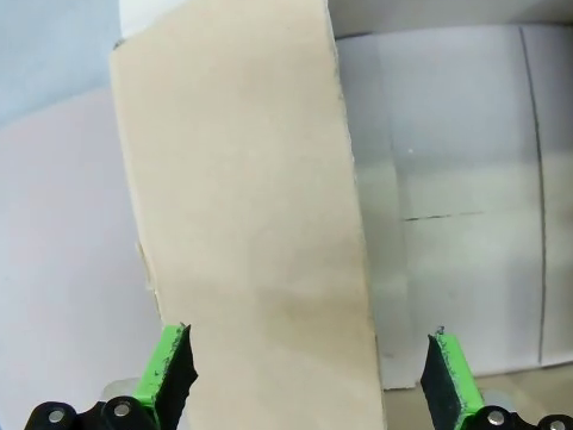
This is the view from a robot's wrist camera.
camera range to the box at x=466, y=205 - 267 mm
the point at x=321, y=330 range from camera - 145 mm
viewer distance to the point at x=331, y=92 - 123 mm
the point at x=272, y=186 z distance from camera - 145 mm
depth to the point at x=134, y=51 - 179 mm
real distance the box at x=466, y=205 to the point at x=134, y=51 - 217 mm
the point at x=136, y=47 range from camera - 178 mm
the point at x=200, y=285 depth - 182 mm
